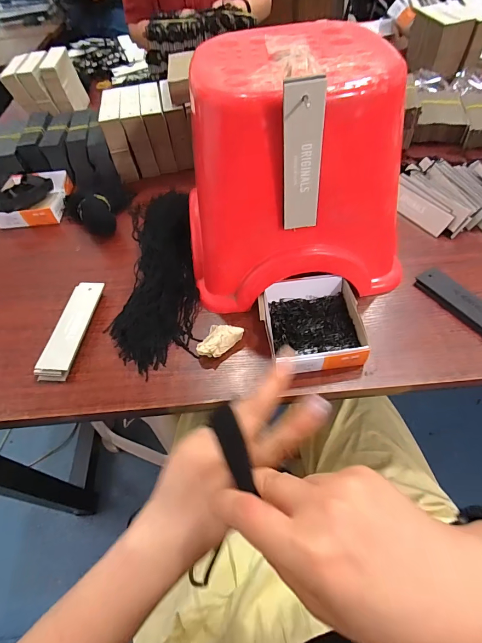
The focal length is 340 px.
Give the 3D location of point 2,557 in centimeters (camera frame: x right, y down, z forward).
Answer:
(-64.4, 63.8, 92.8)

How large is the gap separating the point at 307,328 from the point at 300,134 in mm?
197

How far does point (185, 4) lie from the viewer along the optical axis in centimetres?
119.6

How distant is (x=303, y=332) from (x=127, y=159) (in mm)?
445

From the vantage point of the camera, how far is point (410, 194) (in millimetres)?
506

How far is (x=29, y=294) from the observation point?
45.7cm

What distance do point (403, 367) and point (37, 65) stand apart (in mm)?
891

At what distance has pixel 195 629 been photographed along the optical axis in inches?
14.58

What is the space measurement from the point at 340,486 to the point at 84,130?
675mm

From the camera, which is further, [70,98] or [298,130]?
[70,98]

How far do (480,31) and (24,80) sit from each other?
3.090ft

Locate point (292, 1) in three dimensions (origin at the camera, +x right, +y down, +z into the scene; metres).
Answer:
(0.235, -1.468, 1.576)

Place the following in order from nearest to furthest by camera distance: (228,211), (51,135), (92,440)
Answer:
1. (228,211)
2. (51,135)
3. (92,440)

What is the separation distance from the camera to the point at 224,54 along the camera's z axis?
1.142 feet

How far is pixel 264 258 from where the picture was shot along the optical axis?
0.381 m

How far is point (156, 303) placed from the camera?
16.15 inches

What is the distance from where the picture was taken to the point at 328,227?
0.360 metres

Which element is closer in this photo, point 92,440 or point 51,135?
point 51,135

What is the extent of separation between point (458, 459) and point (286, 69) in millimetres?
1342

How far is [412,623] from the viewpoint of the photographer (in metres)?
0.133

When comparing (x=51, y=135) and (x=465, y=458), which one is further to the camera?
(x=465, y=458)

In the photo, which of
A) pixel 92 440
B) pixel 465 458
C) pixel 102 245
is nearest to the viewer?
pixel 102 245

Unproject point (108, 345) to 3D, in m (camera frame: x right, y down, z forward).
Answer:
(-0.157, 0.029, 0.409)
